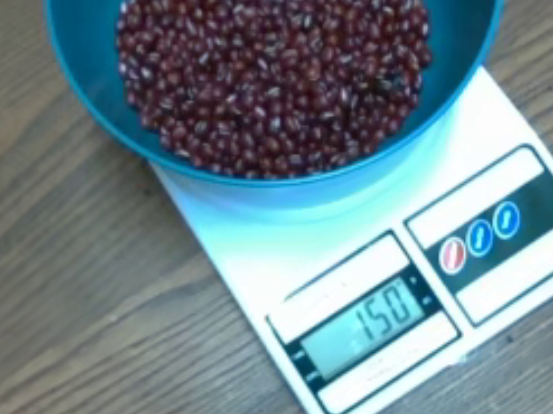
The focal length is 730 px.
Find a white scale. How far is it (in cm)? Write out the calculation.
Pixel: (383, 262)
Edge pixels: (242, 308), (526, 126)
Size in the image = √((526 − 242)² + (308 − 126)²) = 337 px
True size ≈ 15.1 cm
Depth = focal length × true size / size in the image = 730 × 15.1 / 337 = 32.7 cm
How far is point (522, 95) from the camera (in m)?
0.353
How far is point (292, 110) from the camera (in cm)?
30.0
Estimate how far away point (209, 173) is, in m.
0.271
